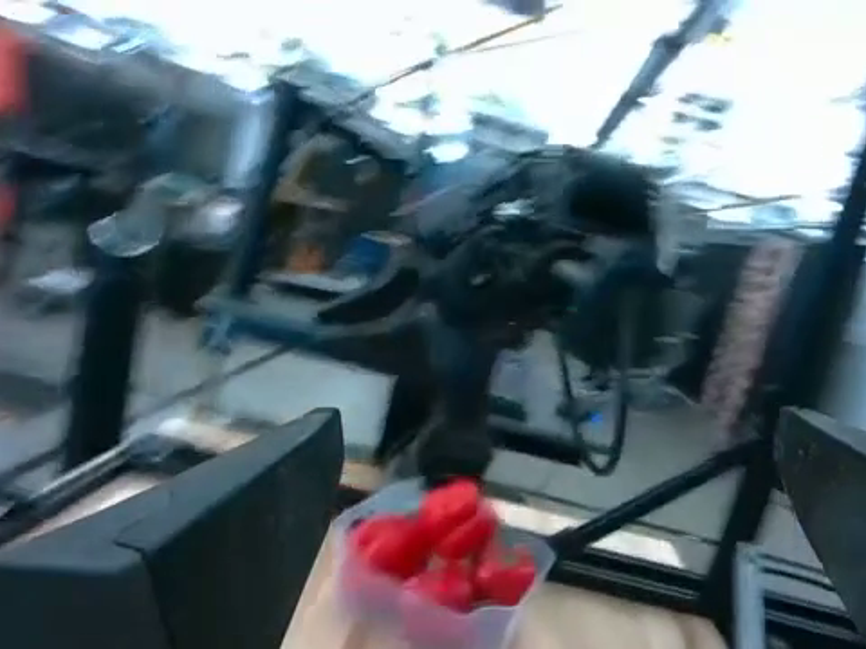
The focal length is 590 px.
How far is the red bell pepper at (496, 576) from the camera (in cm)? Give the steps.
Physical span ≈ 5.9 cm
Edges: (473, 576), (534, 576)
Span in pixels = 534 − 473 = 61 px
Depth = focal length × physical span ÷ span in pixels = 590 × 5.9 ÷ 61 = 57.1 cm
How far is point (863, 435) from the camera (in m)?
0.089
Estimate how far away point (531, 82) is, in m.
3.517
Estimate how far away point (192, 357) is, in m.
3.616
